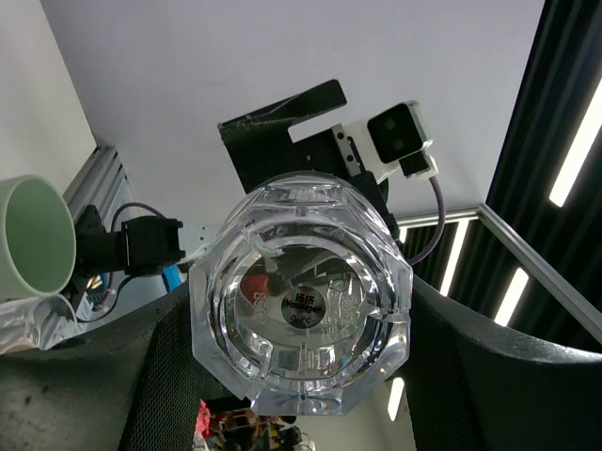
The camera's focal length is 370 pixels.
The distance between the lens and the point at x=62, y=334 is 49 centimeters.
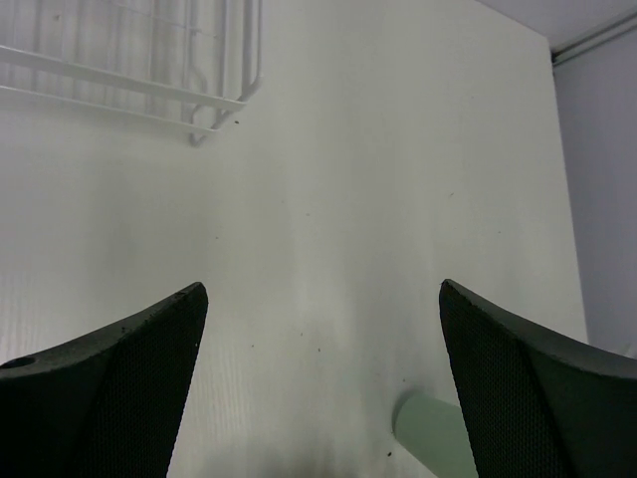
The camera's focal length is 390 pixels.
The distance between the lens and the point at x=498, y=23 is 64 centimeters.
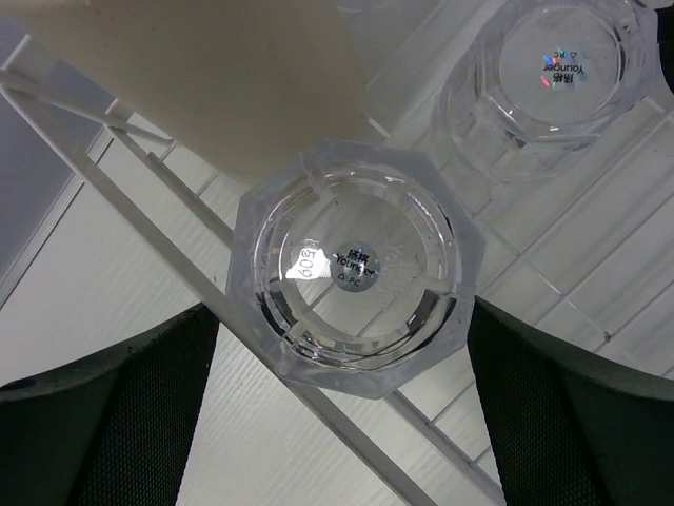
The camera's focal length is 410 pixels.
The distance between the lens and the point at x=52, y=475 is 7 centimeters.
